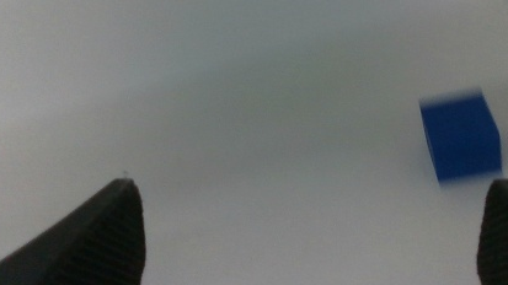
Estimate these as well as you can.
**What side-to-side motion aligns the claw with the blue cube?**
right 12.3 cm

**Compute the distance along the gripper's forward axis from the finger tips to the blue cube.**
approximately 26.3 cm

